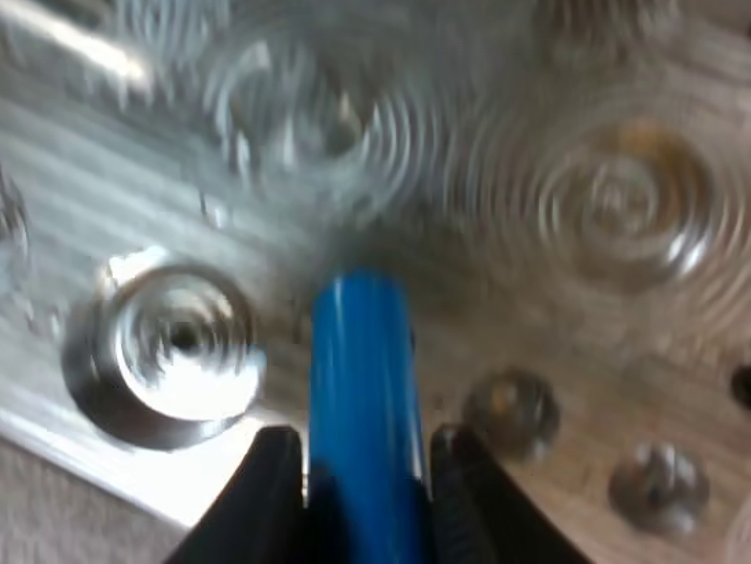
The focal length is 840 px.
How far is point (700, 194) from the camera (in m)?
0.15
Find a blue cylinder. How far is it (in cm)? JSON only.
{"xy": [367, 446], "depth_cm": 11.2}
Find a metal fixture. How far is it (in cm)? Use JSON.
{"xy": [510, 406], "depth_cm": 15.8}
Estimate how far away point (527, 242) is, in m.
0.16
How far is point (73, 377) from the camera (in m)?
0.17
